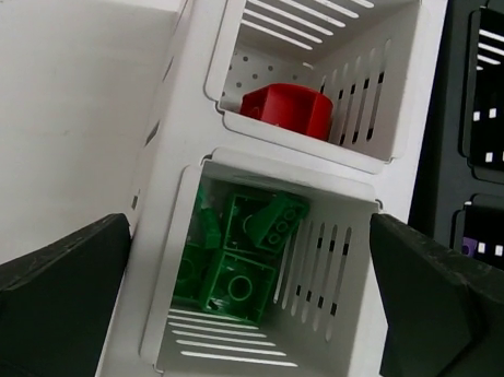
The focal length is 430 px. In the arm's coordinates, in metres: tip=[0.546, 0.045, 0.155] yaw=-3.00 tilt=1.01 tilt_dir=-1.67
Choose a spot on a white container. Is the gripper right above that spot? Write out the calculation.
White container: at (198, 140)
Going straight down, the gripper lands at: (191, 219)
Error right in the image ≈ -0.016 m
Error up in the image ≈ 0.030 m
Image right, in the arm's axes = (cos(yaw), sin(yaw)) = (cos(-3.00), sin(-3.00)) = (-0.990, -0.141)
Image up, in the arm's axes = (-sin(yaw), cos(yaw)) = (0.141, -0.990)
Move = error right * image right + error up * image up = -0.016 * (-0.990, -0.141) + 0.030 * (0.141, -0.990) = (0.020, -0.027) m
New position = tip + move = (0.546, 0.045) + (0.020, -0.027) = (0.566, 0.018) m
Length of the move = sqrt(0.020^2 + (-0.027)^2) = 0.034 m
Lined up (within 0.02 m)? 0.034 >= 0.02, so no
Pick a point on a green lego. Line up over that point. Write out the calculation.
Green lego: at (239, 284)
Going straight down, the gripper lands at: (191, 219)
Error right in the image ≈ 0.023 m
Error up in the image ≈ -0.035 m
Image right, in the arm's axes = (cos(yaw), sin(yaw)) = (cos(-3.00), sin(-3.00)) = (-0.990, -0.141)
Image up, in the arm's axes = (-sin(yaw), cos(yaw)) = (0.141, -0.990)
Move = error right * image right + error up * image up = 0.023 * (-0.990, -0.141) + (-0.035) * (0.141, -0.990) = (-0.028, 0.031) m
New position = tip + move = (0.546, 0.045) + (-0.028, 0.031) = (0.518, 0.076) m
Length of the move = sqrt((-0.028)^2 + 0.031^2) = 0.042 m
Lined up before the move (within 0.02 m)? 0.042 >= 0.02, so no
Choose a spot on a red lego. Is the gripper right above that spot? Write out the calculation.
Red lego: at (293, 107)
Going straight down, the gripper lands at: (191, 219)
Error right in the image ≈ 0.042 m
Error up in the image ≈ 0.057 m
Image right, in the arm's axes = (cos(yaw), sin(yaw)) = (cos(-3.00), sin(-3.00)) = (-0.990, -0.141)
Image up, in the arm's axes = (-sin(yaw), cos(yaw)) = (0.141, -0.990)
Move = error right * image right + error up * image up = 0.042 * (-0.990, -0.141) + 0.057 * (0.141, -0.990) = (-0.034, -0.062) m
New position = tip + move = (0.546, 0.045) + (-0.034, -0.062) = (0.512, -0.017) m
Length of the move = sqrt((-0.034)^2 + (-0.062)^2) = 0.071 m
Lined up (within 0.02 m)? 0.071 >= 0.02, so no
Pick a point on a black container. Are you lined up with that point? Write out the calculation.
Black container: at (468, 205)
Going straight down, the gripper lands at: (191, 219)
Error right in the image ≈ 0.107 m
Error up in the image ≈ 0.006 m
Image right, in the arm's axes = (cos(yaw), sin(yaw)) = (cos(-3.00), sin(-3.00)) = (-0.990, -0.141)
Image up, in the arm's axes = (-sin(yaw), cos(yaw)) = (0.141, -0.990)
Move = error right * image right + error up * image up = 0.107 * (-0.990, -0.141) + 0.006 * (0.141, -0.990) = (-0.105, -0.021) m
New position = tip + move = (0.546, 0.045) + (-0.105, -0.021) = (0.441, 0.024) m
Length of the move = sqrt((-0.105)^2 + (-0.021)^2) = 0.107 m
Lined up (within 0.02 m)? 0.107 >= 0.02, so no
